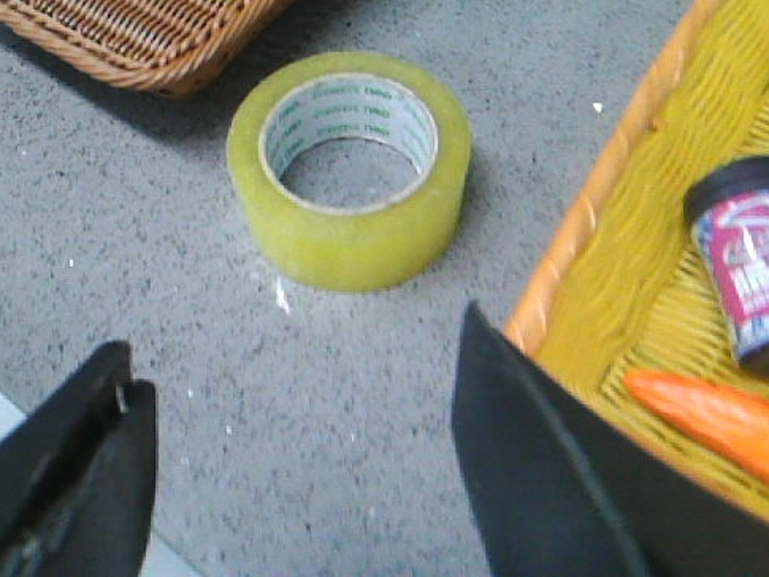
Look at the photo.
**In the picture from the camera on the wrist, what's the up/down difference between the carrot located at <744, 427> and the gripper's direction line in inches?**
4.3 in down

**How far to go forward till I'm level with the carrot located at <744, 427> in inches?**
5.3 in

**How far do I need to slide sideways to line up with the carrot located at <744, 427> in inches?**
6.3 in to the right

